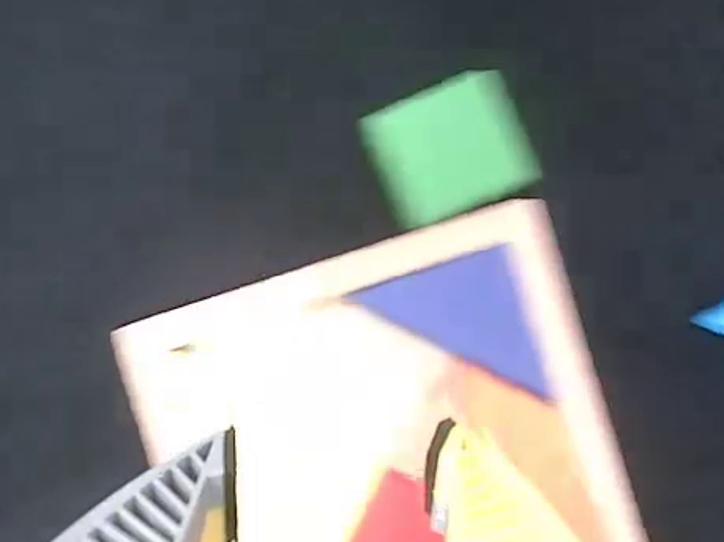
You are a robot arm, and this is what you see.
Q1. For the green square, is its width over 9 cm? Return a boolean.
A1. False

